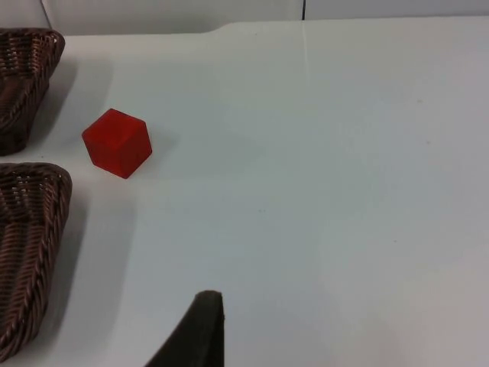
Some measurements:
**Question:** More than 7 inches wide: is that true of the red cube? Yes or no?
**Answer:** No

